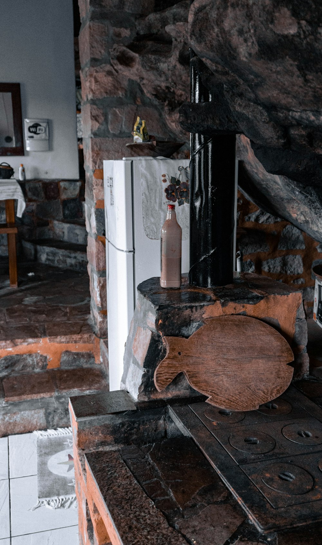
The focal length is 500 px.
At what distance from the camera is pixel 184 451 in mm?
1640

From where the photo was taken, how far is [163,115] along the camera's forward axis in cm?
340

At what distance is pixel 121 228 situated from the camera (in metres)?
2.86

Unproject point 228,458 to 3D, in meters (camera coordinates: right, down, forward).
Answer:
(0.20, 0.55, 1.49)

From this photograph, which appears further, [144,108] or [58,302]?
[58,302]

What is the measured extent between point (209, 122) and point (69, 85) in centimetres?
492

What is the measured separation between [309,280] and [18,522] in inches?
89.8

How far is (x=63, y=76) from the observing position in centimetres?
609

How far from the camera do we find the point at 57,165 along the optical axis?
6332 millimetres

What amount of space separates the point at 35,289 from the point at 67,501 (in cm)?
253

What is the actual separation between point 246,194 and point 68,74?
12.9 feet

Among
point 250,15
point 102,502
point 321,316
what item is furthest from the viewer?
point 321,316

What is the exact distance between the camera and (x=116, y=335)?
10.3ft

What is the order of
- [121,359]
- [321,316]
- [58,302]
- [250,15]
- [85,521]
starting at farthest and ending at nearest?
[58,302]
[121,359]
[321,316]
[85,521]
[250,15]

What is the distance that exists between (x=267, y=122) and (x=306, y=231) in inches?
58.7

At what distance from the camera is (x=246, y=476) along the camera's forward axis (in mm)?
1404

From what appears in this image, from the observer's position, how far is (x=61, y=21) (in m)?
5.93

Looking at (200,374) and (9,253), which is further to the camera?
(9,253)

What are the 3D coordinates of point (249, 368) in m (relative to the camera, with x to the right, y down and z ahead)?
(0.33, 0.36, 1.87)

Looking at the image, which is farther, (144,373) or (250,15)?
(144,373)

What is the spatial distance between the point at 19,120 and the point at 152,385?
5.07 metres

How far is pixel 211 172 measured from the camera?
6.33 feet

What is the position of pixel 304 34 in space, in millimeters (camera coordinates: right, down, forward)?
(298, -494, 1034)
